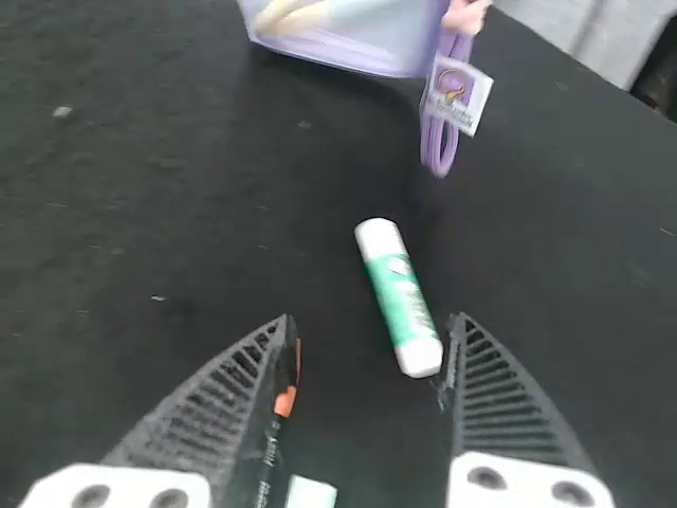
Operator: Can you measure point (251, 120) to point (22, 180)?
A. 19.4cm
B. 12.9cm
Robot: B
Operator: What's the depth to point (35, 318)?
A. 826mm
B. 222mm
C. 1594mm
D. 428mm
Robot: B
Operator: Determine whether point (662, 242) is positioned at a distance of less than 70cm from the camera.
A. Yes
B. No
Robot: A
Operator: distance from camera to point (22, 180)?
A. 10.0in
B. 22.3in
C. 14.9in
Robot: A
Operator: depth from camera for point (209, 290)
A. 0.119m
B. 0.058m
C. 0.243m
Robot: C
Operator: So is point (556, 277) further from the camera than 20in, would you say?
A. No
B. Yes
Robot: A
